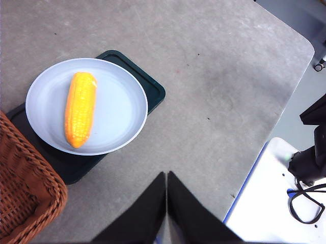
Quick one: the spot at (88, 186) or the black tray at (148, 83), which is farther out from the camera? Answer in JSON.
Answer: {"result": "black tray at (148, 83)"}
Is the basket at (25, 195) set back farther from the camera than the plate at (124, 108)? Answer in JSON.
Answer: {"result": false}
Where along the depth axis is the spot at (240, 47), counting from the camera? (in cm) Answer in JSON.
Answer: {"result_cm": 65.6}
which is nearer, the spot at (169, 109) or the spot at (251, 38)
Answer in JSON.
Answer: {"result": "spot at (169, 109)"}
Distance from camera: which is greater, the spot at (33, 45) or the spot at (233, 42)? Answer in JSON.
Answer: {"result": "spot at (233, 42)"}
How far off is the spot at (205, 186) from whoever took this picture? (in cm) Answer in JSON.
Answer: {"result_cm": 42.6}
